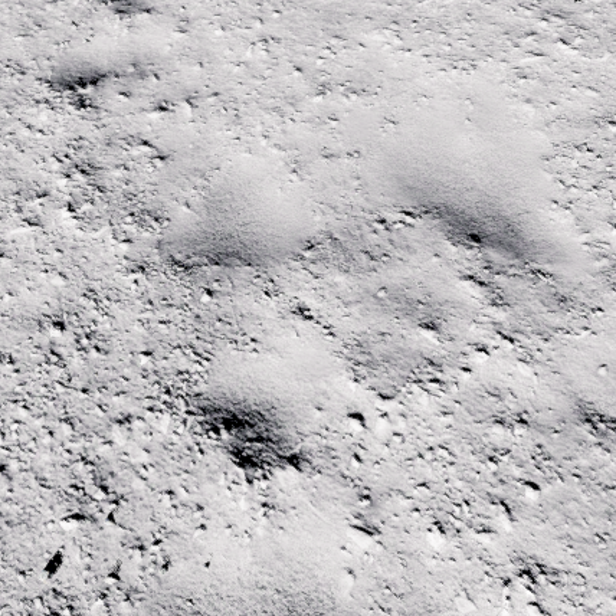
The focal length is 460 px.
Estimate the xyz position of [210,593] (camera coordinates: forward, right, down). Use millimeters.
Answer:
(2403, -470, 1372)

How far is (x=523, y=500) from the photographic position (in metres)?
2.45

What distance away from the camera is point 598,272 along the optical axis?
9.42 feet

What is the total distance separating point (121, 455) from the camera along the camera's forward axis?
2.67m

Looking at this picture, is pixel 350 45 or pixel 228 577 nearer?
pixel 228 577

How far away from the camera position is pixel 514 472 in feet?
8.18

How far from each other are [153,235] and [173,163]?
0.63 metres

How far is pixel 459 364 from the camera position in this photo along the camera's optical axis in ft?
8.91

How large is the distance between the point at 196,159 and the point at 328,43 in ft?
5.22

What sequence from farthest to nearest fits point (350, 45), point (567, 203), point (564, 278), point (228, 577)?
point (350, 45), point (567, 203), point (564, 278), point (228, 577)

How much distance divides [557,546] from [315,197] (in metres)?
2.42

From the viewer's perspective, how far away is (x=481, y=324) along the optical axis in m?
2.79

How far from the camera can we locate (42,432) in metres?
2.74

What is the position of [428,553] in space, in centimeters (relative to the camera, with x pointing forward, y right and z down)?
(239, 60, 119)

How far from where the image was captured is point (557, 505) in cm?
242

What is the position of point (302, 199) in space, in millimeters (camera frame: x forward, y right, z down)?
(3212, -34, -785)

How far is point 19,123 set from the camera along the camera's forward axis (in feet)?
12.1

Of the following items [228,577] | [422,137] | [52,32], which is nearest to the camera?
[228,577]

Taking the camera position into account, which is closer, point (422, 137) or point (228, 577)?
point (228, 577)

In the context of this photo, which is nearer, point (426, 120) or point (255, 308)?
point (255, 308)

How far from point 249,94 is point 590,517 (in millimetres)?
3597

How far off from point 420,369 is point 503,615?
1185mm

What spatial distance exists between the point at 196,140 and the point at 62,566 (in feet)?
9.21
